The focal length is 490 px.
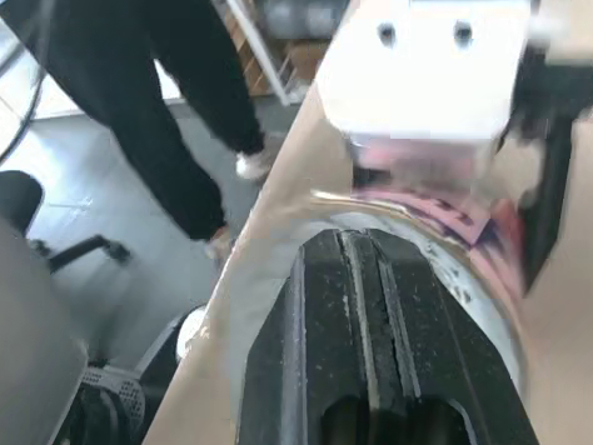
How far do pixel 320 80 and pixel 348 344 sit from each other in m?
0.085

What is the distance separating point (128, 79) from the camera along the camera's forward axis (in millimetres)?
875

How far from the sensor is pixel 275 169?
0.318 metres

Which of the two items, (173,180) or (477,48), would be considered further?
(173,180)

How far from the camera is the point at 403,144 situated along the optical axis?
0.123 meters

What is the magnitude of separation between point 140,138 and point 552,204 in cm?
89.7

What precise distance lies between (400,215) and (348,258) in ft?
0.182

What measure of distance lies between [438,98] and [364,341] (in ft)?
0.251

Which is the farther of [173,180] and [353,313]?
[173,180]

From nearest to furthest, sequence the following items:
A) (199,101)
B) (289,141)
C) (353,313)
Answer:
(353,313) → (289,141) → (199,101)

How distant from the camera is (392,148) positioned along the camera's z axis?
12.5cm

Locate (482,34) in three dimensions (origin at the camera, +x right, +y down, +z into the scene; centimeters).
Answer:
(4.7, -4.8, 12.0)

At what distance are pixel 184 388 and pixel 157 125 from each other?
79.3 centimetres

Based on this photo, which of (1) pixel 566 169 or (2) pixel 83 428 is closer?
(1) pixel 566 169

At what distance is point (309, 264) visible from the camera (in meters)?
0.072

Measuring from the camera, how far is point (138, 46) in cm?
86.8

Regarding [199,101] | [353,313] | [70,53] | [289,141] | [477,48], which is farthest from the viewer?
[199,101]

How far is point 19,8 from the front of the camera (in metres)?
0.724

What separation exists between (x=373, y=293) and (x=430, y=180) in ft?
0.242

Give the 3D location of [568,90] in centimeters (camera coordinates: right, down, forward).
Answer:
(7.9, -3.8, 13.6)

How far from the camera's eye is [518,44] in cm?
11.6

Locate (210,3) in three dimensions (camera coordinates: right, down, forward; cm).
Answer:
(-17.6, -45.1, 98.4)

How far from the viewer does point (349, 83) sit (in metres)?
0.125
